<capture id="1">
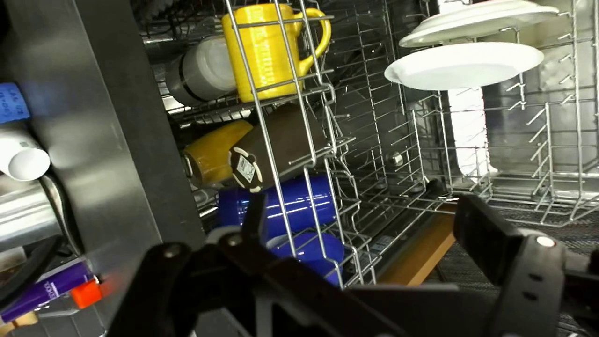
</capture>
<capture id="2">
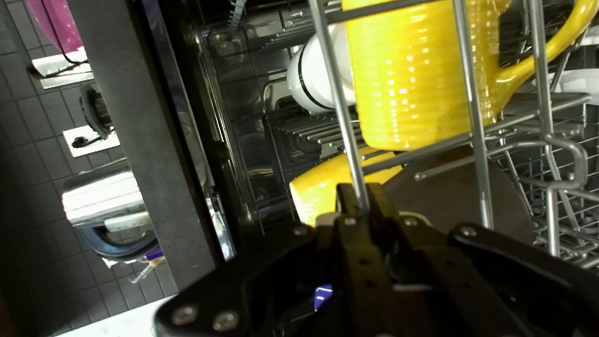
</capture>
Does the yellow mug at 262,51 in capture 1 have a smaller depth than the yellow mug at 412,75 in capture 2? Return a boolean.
False
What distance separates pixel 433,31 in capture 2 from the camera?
17.9 centimetres
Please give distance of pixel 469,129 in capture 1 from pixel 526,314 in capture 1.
72.6 centimetres
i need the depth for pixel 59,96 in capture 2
75.7 centimetres
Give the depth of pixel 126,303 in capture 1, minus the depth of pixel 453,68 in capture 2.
-9.5 centimetres
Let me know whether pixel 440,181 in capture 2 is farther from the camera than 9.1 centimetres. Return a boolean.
True
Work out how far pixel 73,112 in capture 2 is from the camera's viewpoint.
76.7 centimetres
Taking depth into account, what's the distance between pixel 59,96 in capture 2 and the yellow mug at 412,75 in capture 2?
82.7 centimetres
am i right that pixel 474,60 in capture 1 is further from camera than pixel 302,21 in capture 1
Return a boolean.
True
